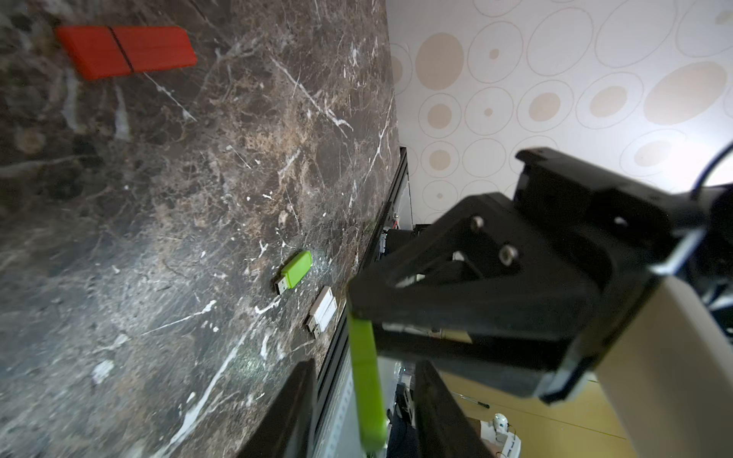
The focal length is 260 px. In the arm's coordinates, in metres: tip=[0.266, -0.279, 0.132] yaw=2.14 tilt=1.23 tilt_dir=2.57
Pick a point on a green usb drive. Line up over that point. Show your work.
Green usb drive: at (370, 396)
Where the gripper would land: (154, 323)
Error right in the image ≈ -0.016 m (measured in the arm's xy plane; from this camera angle, the point appears right of the landing spot)
Error up in the image ≈ 0.004 m
Image right, in the arm's axes = (cos(yaw), sin(yaw)) = (cos(2.14), sin(2.14)) = (-0.539, 0.842)
Image up, in the arm's axes = (-sin(yaw), cos(yaw)) = (-0.842, -0.539)
Move = error right * image right + error up * image up = -0.016 * (-0.539, 0.842) + 0.004 * (-0.842, -0.539) = (0.005, -0.016) m
New position = tip + move = (0.266, -0.279) + (0.005, -0.016) = (0.271, -0.295) m
Length of the move = sqrt(0.005^2 + (-0.016)^2) = 0.017 m
Lined up before moving (within 0.02 m)? 0.017 < 0.02, so yes
